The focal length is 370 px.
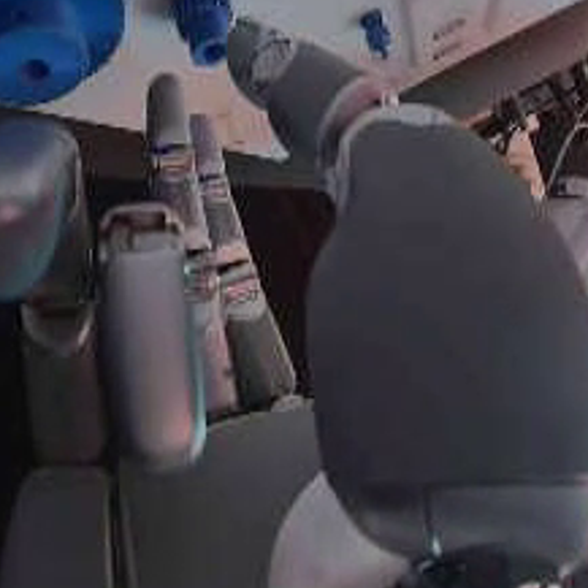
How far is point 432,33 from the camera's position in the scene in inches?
8.23

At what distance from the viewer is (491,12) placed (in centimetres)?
20.3

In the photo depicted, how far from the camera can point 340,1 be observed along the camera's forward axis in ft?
0.483

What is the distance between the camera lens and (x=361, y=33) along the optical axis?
7.30 inches

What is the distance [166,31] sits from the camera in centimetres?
12.7

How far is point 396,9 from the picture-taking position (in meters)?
0.170

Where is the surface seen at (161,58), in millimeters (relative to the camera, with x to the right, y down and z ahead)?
(-61, -82, 143)

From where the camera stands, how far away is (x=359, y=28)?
17.9 centimetres

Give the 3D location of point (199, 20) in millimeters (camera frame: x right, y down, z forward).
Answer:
(-34, -75, 110)

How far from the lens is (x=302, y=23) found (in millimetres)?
155

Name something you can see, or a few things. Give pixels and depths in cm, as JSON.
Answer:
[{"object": "large blue gear", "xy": [23, 9], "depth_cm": 6.8}, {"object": "small blue gear", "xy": [207, 9], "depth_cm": 11.0}]
